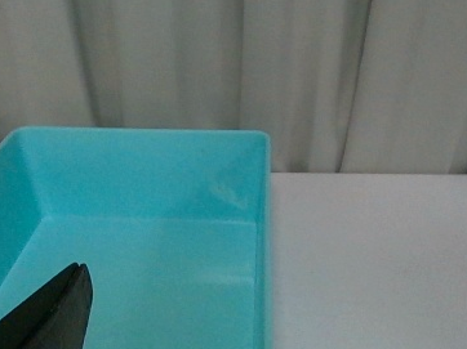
In the pointing direction, the distance still to close between the jaws and the teal bin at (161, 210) is 35.1 centimeters.
The side offset from the fingertips to the teal bin works out to 9.1 centimeters left.
